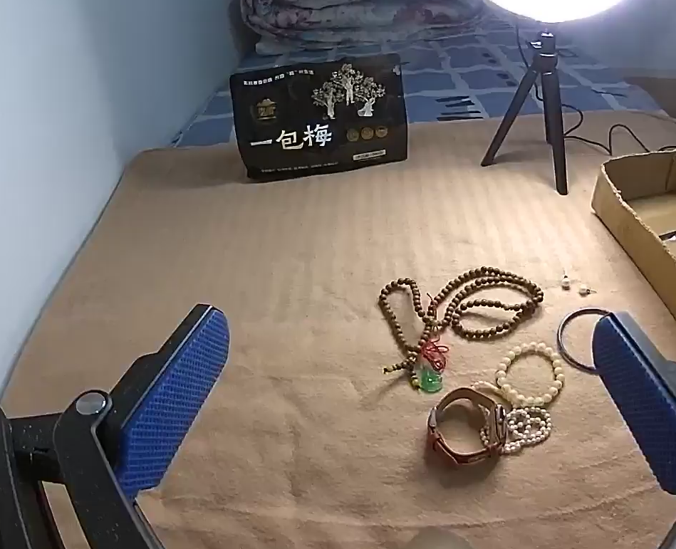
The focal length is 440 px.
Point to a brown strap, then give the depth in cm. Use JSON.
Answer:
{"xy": [466, 425], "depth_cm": 31.5}

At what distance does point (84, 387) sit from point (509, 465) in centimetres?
38.6

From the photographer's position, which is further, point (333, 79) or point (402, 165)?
point (402, 165)

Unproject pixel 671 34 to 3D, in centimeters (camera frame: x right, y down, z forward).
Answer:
(152.0, -104.5, 135.2)

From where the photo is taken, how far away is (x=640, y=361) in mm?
80

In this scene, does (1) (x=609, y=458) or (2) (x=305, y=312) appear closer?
(1) (x=609, y=458)

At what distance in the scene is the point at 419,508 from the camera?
0.275m

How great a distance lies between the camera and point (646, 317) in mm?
338

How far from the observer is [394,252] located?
469 millimetres

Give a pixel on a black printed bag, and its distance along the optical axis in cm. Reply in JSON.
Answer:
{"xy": [319, 122], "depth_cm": 56.7}

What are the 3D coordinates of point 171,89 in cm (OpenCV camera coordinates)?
(-36.1, -36.3, 81.1)

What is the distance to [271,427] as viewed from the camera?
340mm

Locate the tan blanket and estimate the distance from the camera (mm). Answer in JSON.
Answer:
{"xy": [298, 251], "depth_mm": 493}

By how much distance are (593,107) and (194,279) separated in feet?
2.422

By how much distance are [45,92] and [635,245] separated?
2.399 feet

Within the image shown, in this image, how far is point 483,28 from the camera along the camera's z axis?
3.828 feet

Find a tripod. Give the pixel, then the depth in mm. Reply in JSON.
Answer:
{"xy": [553, 111], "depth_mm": 472}

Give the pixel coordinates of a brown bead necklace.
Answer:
(481, 304)

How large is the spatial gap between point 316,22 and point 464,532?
1216mm

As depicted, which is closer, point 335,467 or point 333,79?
point 335,467

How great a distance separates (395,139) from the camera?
22.98 inches

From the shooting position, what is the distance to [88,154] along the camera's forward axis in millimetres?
572

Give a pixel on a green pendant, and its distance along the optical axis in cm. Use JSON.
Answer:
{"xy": [429, 380], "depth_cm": 34.6}
